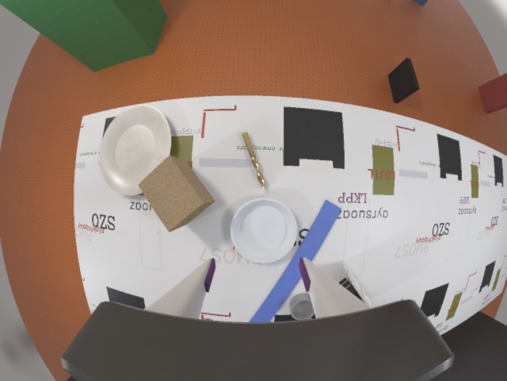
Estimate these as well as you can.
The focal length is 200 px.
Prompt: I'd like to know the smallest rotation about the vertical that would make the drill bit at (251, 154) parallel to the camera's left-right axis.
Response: ~71°

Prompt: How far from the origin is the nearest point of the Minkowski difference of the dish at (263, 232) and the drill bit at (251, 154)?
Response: ~1.5 centimetres

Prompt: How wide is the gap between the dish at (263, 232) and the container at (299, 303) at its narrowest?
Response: ~8.3 centimetres

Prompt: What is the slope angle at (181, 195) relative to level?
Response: ~0°

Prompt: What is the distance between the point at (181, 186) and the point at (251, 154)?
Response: ~12.0 centimetres

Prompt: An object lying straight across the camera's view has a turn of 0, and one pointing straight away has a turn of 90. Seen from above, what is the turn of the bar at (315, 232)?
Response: ~61°

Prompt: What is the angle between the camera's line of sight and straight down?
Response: ~2°

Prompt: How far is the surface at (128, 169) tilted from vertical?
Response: ~90°

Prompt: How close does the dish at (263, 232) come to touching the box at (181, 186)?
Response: ~3.8 centimetres

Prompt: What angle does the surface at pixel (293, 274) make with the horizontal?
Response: ~0°

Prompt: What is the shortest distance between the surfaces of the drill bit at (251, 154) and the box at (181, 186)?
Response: ~7.6 centimetres

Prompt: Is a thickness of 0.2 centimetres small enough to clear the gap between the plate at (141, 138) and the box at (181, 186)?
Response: yep

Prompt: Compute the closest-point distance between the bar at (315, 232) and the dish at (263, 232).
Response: ~1.9 centimetres

